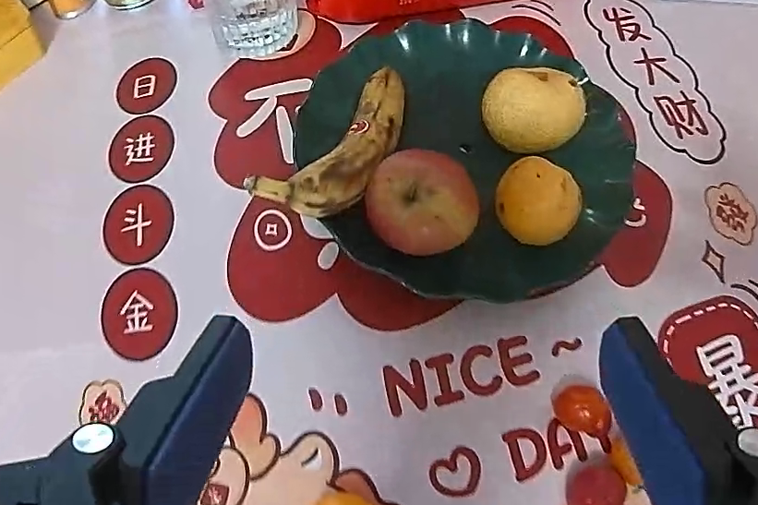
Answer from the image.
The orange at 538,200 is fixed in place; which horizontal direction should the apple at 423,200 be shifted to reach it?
Right

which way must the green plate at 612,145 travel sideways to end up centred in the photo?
Left

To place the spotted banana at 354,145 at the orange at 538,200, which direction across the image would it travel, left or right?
Right

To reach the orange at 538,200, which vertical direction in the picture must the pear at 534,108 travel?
Down

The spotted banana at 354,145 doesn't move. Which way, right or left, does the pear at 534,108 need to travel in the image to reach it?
Left

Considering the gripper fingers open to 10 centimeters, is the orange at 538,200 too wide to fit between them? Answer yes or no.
No

